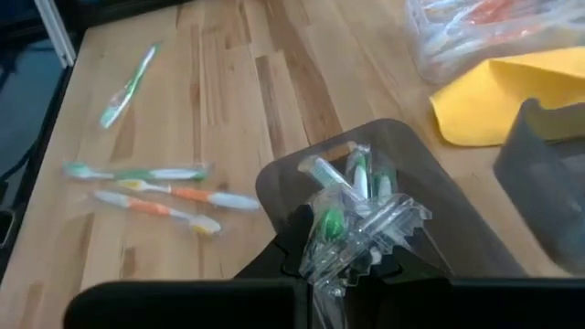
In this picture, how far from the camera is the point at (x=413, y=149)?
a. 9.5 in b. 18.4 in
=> a. 9.5 in
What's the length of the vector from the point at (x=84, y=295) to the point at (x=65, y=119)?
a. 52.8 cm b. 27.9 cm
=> a. 52.8 cm
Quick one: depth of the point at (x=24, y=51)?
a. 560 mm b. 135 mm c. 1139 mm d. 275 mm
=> a. 560 mm
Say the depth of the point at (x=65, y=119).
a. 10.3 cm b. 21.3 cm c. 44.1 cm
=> c. 44.1 cm
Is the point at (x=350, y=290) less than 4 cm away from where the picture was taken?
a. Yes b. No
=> b. No
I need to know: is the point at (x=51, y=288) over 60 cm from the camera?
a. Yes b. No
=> b. No
